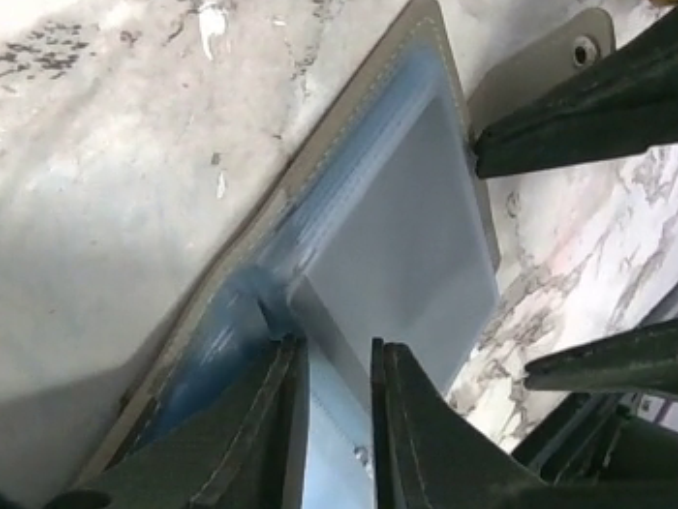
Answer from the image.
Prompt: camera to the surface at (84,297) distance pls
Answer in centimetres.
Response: 11.5 cm.

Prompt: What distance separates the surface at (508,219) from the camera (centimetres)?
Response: 24.5 cm.

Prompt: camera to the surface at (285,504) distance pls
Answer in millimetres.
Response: 128 mm.

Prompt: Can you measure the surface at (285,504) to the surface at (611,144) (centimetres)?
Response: 12.4 cm.

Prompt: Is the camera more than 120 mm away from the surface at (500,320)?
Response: Yes.

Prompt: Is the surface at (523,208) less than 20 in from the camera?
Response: Yes.

